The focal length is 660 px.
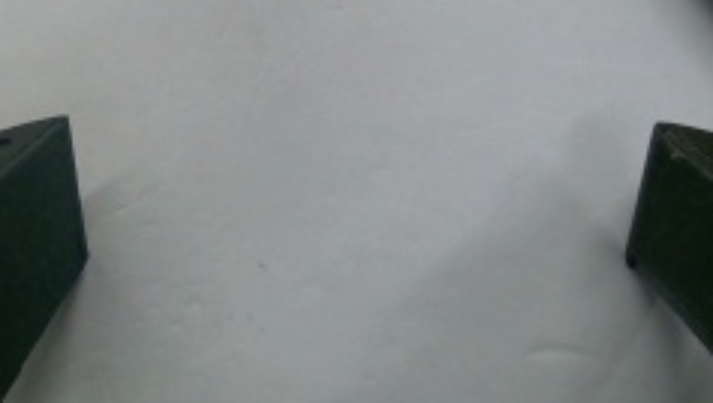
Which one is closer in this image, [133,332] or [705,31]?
[133,332]

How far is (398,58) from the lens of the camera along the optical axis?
0.117 m

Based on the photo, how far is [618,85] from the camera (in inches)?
4.65

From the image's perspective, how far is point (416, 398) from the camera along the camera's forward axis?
9.4 cm

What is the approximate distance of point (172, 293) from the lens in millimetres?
97

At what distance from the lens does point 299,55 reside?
0.115 meters

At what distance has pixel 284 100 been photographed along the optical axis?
11.1 cm

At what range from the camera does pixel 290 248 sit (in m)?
0.101

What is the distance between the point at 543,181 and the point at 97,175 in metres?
0.073

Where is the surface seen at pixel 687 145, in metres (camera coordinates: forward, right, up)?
(0.084, 0.041, 0.007)

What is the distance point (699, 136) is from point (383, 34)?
5.5cm

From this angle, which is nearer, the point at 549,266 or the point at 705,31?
the point at 549,266

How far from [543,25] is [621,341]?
0.058 m

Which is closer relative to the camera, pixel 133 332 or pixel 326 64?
pixel 133 332

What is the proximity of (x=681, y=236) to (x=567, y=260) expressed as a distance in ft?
0.075

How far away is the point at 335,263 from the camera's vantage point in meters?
0.101

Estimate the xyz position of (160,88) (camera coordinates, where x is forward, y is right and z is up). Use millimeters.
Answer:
(110, -34, 20)

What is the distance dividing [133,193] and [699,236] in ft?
0.261

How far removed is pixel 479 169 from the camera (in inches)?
4.30

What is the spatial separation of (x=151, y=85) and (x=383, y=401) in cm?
6.4

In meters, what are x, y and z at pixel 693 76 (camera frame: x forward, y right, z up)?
(0.120, 0.060, 0.023)
